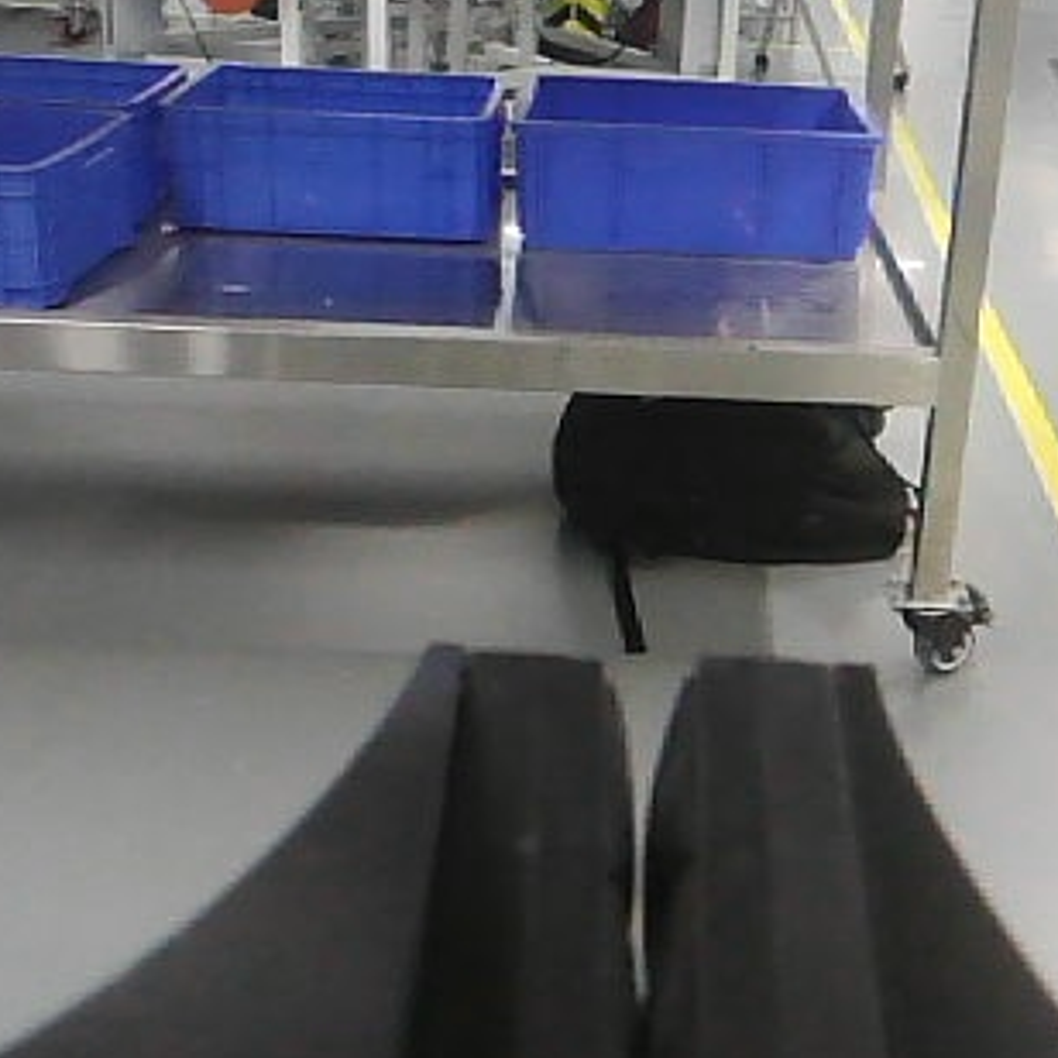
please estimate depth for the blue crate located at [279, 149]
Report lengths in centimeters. Approx. 211.6 centimeters
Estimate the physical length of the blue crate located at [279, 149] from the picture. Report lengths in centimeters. Approx. 41.9 centimeters
